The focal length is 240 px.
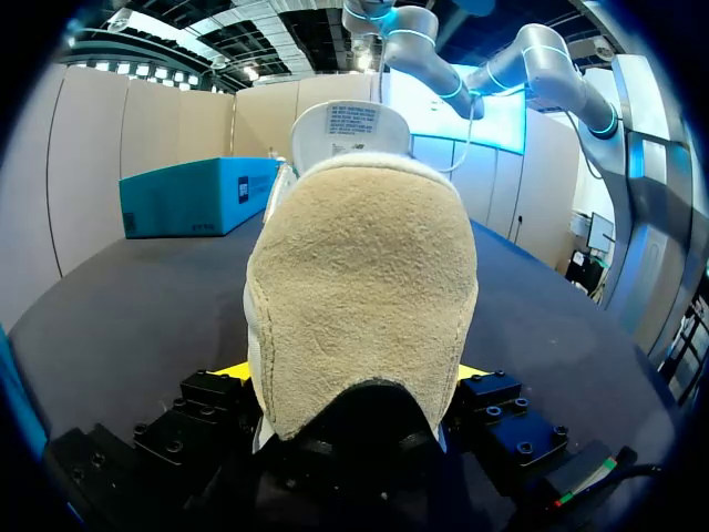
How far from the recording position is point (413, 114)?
140.7 cm

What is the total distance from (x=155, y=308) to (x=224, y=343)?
0.334 feet

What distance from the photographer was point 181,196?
327 mm

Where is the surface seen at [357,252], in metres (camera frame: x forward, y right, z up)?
(0.051, 0.001, 0.004)

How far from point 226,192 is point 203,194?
4.4 cm

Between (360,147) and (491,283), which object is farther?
(491,283)

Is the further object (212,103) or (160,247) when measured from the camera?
(212,103)

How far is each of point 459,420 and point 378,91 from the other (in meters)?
2.437

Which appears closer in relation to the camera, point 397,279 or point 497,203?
point 397,279

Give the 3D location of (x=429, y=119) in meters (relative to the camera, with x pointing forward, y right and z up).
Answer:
(1.372, 0.559, 1.104)

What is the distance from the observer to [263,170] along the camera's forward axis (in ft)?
1.752

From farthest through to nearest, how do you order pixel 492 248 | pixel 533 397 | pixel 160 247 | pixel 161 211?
pixel 492 248 → pixel 161 211 → pixel 160 247 → pixel 533 397

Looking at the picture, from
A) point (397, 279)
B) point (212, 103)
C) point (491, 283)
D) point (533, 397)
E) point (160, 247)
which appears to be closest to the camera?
point (397, 279)

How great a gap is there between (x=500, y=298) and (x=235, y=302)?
290 millimetres

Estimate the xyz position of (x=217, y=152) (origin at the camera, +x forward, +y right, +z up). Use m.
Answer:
(2.121, -1.550, 1.372)

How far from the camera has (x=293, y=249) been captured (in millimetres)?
51

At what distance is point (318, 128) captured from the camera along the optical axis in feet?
0.421

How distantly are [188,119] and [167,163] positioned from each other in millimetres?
529

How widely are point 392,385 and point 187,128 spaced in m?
2.713

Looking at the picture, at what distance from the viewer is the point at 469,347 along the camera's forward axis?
16.6cm

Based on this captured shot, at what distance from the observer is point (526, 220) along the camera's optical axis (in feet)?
6.336

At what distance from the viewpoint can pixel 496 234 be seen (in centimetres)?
54.4

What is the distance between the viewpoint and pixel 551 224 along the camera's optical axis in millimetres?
1879
